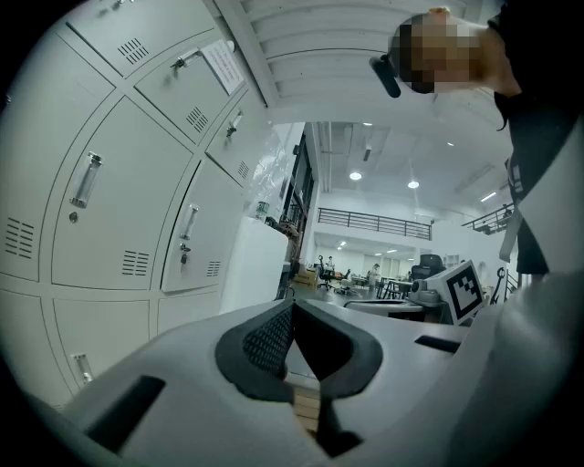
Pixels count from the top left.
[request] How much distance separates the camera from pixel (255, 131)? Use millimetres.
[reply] approximately 590 mm
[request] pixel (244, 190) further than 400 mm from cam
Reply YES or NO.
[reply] YES
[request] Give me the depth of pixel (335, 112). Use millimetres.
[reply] approximately 1131 mm
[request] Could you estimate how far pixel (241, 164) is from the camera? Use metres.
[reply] approximately 0.559 m
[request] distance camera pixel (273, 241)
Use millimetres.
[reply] approximately 847 mm
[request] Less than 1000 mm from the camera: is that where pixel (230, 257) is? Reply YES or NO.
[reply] YES
